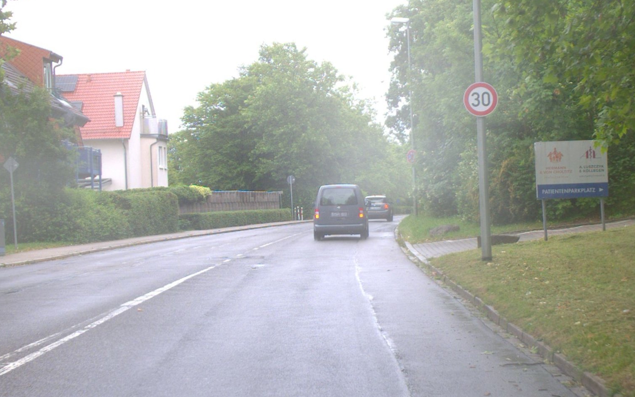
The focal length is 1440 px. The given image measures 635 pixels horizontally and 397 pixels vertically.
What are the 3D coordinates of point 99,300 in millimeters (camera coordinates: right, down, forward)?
(-3207, 1490, 21064)

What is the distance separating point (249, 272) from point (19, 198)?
25949 mm

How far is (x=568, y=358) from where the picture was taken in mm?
12749

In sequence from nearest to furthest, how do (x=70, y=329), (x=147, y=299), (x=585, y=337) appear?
(x=585, y=337), (x=70, y=329), (x=147, y=299)

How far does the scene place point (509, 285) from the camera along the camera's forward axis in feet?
64.2

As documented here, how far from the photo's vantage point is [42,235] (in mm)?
52132

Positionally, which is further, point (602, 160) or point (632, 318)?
point (602, 160)

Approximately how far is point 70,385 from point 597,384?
4.22m

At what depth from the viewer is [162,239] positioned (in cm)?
5462

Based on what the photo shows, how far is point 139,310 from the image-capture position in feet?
62.8

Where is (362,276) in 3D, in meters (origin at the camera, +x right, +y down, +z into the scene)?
(0.80, 1.37, 25.32)

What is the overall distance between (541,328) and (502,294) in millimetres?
4088

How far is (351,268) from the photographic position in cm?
2848

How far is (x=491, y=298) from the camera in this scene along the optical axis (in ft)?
62.6

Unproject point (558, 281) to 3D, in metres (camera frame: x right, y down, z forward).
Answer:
(3.31, 1.13, 19.70)

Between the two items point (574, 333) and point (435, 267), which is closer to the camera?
point (574, 333)

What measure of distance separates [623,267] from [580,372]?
9288 mm

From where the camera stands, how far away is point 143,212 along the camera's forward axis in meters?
61.4

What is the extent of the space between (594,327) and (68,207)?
134 ft

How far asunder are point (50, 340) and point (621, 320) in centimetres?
597

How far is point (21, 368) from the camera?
12790mm

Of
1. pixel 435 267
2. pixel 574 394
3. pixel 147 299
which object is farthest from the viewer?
pixel 435 267

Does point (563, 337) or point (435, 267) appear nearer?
point (563, 337)
